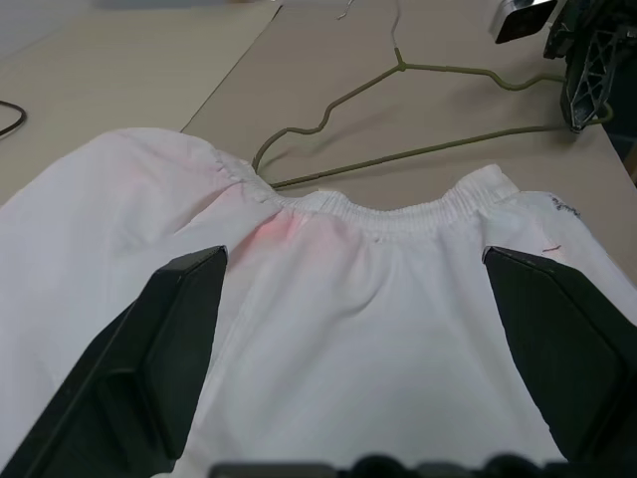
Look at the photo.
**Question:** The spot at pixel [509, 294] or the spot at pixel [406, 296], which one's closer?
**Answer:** The spot at pixel [509, 294]

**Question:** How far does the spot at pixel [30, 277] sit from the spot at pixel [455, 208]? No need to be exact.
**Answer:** 0.28 m

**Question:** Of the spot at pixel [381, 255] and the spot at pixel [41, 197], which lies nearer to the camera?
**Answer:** The spot at pixel [381, 255]

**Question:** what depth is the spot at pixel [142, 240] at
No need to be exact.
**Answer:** 0.25 m

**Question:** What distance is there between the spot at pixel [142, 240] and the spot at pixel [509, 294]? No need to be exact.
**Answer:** 0.22 m

